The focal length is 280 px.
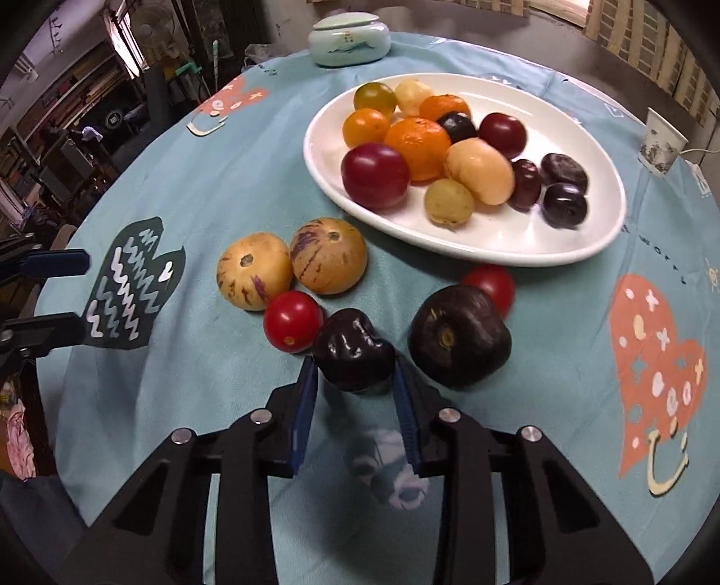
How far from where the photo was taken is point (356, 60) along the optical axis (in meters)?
0.310

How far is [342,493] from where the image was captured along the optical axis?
10.8 centimetres

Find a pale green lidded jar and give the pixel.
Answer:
(348, 38)

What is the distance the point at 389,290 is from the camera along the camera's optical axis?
147 mm

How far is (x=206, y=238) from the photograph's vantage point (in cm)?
18.6

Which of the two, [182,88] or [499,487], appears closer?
[499,487]

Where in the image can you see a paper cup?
(662, 141)

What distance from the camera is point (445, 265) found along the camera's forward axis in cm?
15.0

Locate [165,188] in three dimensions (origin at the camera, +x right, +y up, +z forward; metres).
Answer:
(-0.208, 0.114, 0.231)

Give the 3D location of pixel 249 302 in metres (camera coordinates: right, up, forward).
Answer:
(-0.056, -0.004, 0.136)

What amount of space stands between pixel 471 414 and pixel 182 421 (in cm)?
16.1

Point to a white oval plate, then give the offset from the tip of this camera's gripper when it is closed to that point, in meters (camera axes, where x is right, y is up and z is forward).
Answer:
(517, 243), offset (0.093, 0.067, 0.012)

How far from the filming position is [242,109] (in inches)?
11.26

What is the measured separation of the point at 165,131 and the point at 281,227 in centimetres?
201.4

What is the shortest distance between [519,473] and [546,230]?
0.148 metres

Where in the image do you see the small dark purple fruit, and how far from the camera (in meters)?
[353, 355], 0.108 meters

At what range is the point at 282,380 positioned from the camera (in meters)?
0.137

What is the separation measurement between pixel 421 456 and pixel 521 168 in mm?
165

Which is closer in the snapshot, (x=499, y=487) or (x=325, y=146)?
(x=499, y=487)

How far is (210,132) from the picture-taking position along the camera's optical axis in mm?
269

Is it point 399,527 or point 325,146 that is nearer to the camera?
point 399,527
